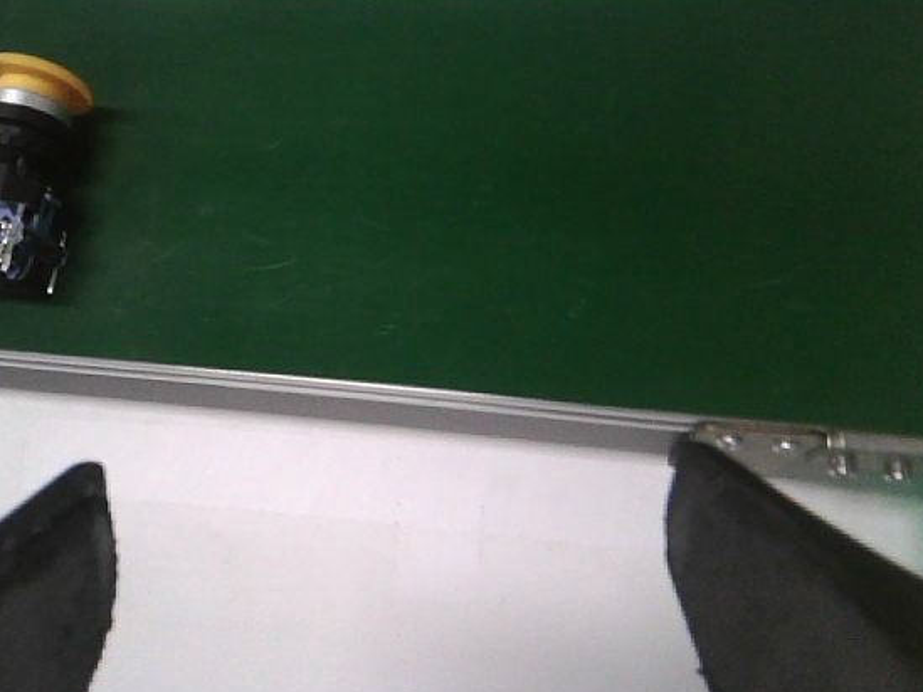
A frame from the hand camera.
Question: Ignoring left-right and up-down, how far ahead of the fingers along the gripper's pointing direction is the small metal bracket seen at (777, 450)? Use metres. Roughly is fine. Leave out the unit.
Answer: 0.11

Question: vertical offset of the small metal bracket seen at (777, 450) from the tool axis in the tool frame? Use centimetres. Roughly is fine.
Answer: down: 6

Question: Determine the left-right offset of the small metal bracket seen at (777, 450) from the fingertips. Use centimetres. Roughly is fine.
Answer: right: 11

